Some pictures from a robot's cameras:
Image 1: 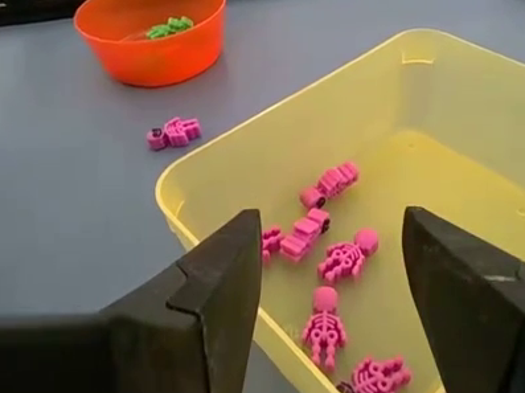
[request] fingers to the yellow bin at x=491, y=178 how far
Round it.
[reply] 18 centimeters
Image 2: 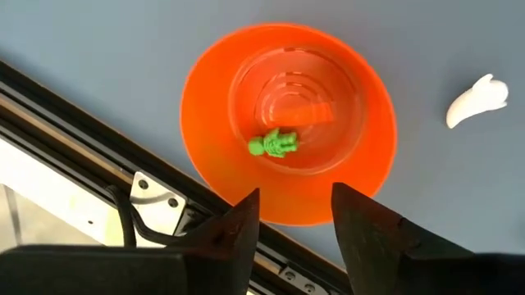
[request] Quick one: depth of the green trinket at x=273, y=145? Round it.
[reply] 18 centimeters
